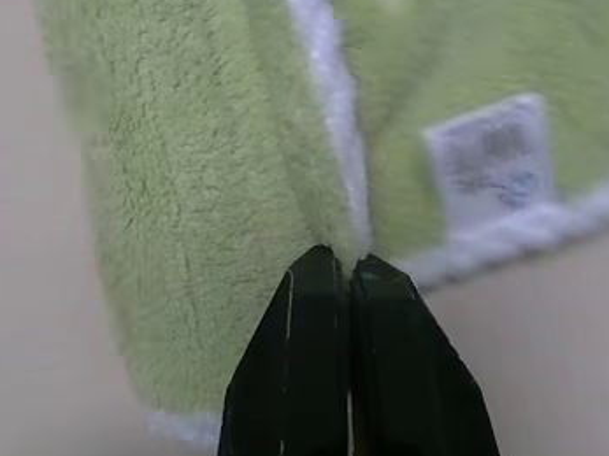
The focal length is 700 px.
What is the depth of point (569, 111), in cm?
18.4
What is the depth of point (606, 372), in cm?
18.3
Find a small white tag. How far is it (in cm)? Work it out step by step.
Pixel: (490, 155)
Endpoints: (481, 108), (508, 216)
Span in pixels = sqrt((508 - 481)^2 + (216 - 108)^2) = 111 px
Physical span ≈ 2.8 cm
Distance = focal length * physical span / span in pixels = 700 * 2.8 / 111 = 17.7 cm
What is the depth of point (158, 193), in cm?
14.2
